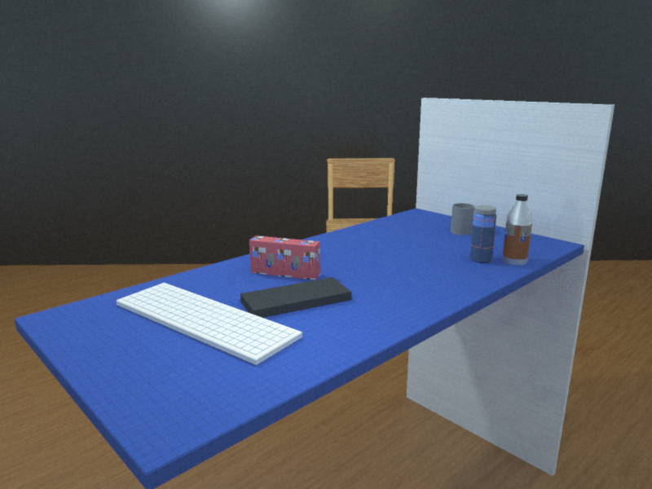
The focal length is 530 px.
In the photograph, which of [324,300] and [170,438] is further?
[324,300]

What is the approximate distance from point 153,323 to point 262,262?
1.133ft

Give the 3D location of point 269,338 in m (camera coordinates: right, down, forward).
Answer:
(-0.108, 0.179, 1.001)

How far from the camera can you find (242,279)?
1.331m

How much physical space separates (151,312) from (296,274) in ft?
1.226

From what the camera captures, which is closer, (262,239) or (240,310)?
(240,310)

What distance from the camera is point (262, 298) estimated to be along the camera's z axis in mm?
1166

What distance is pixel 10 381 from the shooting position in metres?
2.447

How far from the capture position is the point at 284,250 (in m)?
1.328

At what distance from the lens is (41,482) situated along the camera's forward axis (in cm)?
184.0

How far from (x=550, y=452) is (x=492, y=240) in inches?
36.11

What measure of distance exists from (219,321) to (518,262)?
826mm

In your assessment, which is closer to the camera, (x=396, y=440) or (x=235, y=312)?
(x=235, y=312)

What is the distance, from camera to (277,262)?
1.344 meters

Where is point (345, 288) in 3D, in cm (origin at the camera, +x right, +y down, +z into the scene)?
(4.4, 10.3, 121.7)

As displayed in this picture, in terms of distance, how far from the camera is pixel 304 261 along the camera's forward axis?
4.329ft

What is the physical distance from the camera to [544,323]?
175.6cm

